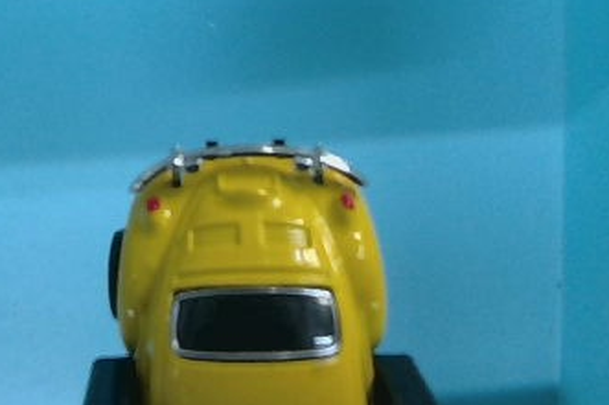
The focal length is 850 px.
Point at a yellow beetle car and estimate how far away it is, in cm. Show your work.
Position in the image: (247, 271)
Opposite edges: (124, 340), (379, 340)
Size in pixels = 379 − 124 = 255 px
Actual size ≈ 4.2 cm
Distance from the camera = focal length × actual size / size in pixels = 850 × 4.2 / 255 = 14.0 cm
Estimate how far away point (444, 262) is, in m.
0.296
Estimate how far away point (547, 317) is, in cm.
30.2
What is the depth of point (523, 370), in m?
0.304
